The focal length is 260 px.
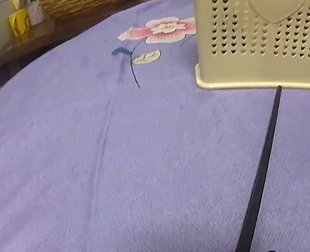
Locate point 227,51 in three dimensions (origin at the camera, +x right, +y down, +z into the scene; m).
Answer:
(0.062, -0.070, 0.225)

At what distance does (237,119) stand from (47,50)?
2.497ft

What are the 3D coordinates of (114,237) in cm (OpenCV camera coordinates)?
(-2.5, 6.1, 13.8)

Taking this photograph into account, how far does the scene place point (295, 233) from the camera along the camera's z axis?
117 millimetres

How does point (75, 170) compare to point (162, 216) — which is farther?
point (75, 170)

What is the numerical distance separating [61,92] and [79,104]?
0.052 m

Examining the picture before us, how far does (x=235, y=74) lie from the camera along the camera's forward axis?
0.238 metres

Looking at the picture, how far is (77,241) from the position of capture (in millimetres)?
140

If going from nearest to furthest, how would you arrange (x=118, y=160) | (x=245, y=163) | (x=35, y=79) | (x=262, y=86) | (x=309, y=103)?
1. (x=245, y=163)
2. (x=118, y=160)
3. (x=309, y=103)
4. (x=262, y=86)
5. (x=35, y=79)

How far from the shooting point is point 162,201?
0.152 metres

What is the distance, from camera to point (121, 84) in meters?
0.285

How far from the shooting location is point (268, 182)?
0.149m

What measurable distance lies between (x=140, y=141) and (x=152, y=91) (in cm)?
7.6

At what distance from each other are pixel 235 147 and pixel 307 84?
4.95 inches

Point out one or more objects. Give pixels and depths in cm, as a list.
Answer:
- black chopstick (254,204): 13.7 cm
- bench (89,161): 19.4 cm
- cream utensil holder (267,18): 19.7 cm

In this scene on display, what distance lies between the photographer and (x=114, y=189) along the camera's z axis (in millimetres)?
167

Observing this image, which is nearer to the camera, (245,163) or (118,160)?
(245,163)

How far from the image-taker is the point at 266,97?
0.226m
